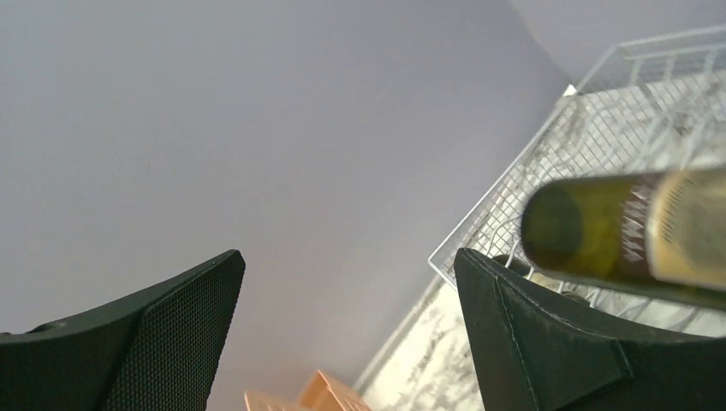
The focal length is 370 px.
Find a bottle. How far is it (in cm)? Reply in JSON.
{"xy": [623, 233], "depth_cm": 18.2}
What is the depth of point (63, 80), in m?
0.47
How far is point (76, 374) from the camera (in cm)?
6.1
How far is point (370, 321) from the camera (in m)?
0.68
